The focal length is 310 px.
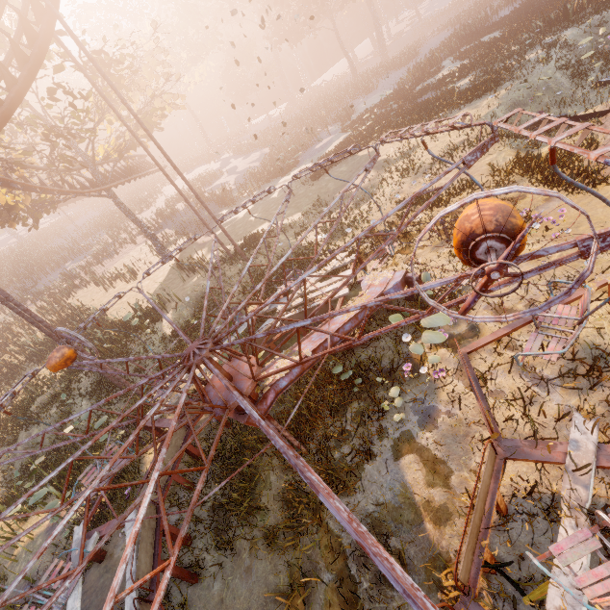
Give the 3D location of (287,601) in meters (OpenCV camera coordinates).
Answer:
(-0.28, 4.62, 4.78)

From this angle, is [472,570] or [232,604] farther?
[232,604]

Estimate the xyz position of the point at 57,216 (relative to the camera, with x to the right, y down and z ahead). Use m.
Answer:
(-56.76, -20.37, 70.83)

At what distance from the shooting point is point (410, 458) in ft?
17.3

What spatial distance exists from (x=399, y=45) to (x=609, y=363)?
7923cm

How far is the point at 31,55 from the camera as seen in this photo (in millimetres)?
10522

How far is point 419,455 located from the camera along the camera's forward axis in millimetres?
5215

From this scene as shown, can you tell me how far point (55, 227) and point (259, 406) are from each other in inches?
2637

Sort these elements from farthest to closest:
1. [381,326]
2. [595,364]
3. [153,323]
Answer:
[153,323], [381,326], [595,364]

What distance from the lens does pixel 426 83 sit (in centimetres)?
2484

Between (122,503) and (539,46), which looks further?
(539,46)

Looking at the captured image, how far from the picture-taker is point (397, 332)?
24.9 ft

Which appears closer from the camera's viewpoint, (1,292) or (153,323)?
(1,292)

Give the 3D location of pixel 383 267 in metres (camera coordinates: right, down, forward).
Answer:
(2.56, -1.20, 10.03)

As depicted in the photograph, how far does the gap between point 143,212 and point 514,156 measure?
4282 centimetres

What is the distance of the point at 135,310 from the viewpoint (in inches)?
674

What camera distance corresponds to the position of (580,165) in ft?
27.4

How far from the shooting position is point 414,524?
4.83 meters

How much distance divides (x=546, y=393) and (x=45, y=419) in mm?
18846

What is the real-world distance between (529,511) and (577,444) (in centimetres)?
116

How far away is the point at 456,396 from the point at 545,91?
585 inches

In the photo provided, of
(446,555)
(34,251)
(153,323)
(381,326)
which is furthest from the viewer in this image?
(34,251)

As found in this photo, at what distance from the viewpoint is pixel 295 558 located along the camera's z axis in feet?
16.5
